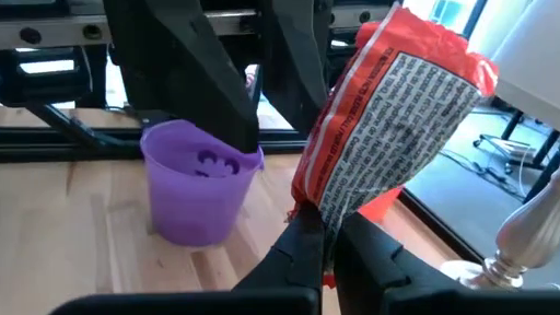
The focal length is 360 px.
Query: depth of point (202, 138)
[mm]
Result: 514 mm
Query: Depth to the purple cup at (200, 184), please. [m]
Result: 0.399 m
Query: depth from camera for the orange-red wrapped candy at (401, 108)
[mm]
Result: 83 mm
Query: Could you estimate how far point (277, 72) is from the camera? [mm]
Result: 131 mm
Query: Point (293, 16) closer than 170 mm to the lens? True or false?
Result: true
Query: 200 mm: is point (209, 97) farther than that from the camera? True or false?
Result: false
